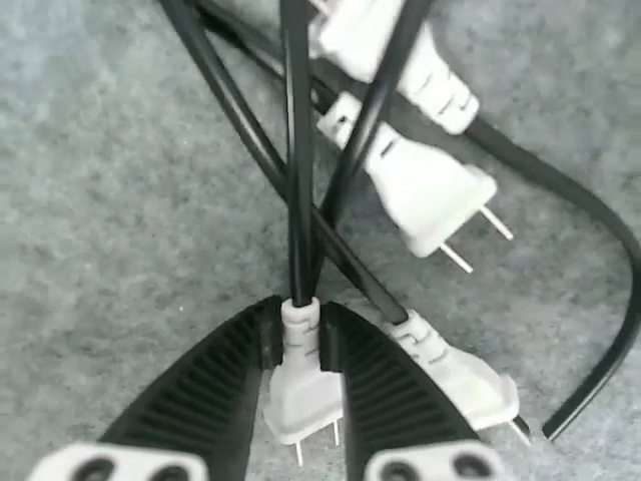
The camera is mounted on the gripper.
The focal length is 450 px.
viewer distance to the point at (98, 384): 133 mm
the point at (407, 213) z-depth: 107 mm
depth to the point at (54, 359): 129 mm
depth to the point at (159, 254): 118 mm
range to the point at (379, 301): 119 mm
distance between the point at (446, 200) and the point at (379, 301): 32 mm
